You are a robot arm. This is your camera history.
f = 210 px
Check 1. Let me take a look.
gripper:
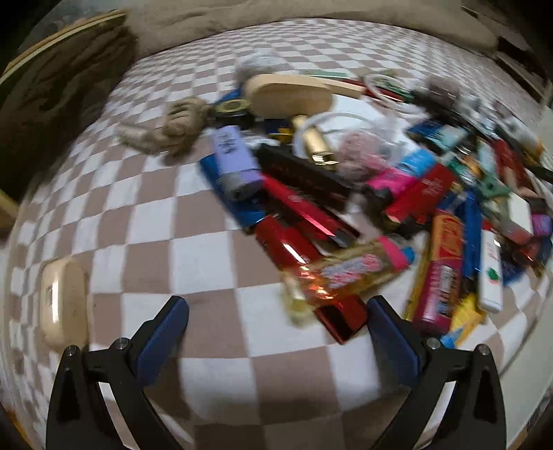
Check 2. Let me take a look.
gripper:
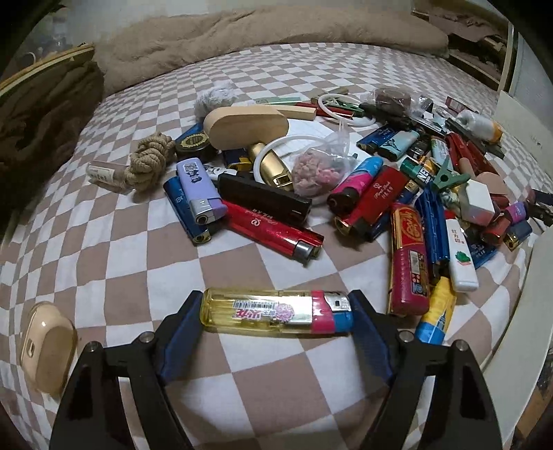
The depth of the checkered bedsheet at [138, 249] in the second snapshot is 5.3 inches.
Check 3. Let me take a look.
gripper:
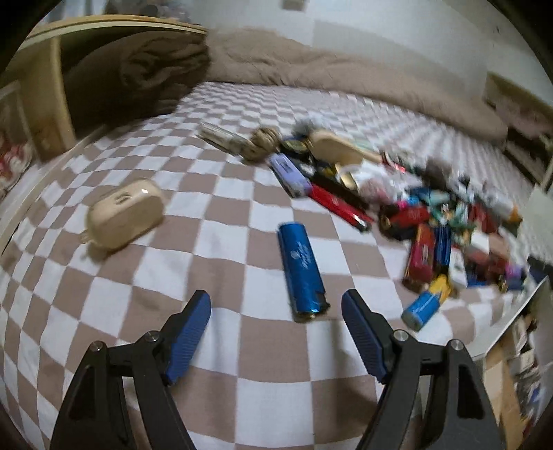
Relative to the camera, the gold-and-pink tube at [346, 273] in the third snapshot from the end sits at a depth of 3.7 inches.
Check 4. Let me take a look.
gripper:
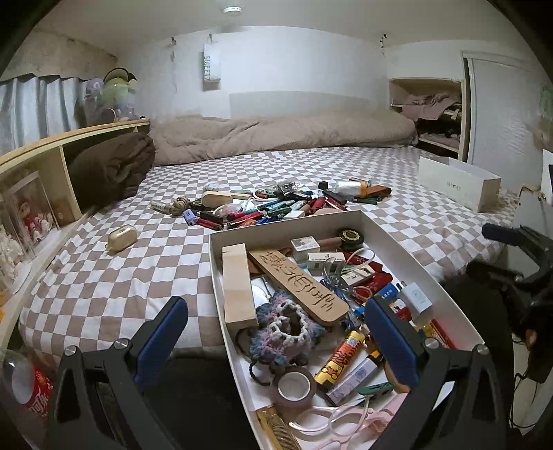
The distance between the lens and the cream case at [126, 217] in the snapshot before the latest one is 5.1 inches.
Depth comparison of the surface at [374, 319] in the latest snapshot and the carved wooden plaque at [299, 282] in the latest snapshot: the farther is the carved wooden plaque at [299, 282] in the latest snapshot.
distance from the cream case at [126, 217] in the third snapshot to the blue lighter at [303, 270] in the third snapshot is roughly 5.2 inches
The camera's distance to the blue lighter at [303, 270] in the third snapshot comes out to 5.3 inches.
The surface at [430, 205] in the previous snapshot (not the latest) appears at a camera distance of 9.1 inches.
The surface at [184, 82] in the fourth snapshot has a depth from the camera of 42.5 inches.
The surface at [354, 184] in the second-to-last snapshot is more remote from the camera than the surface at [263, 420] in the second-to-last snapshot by 6.5 inches.
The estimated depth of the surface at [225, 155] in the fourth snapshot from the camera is 44.2 inches.
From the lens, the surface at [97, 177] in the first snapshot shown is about 6.7 inches away.
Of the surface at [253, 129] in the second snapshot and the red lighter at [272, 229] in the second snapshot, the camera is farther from the surface at [253, 129] in the second snapshot.
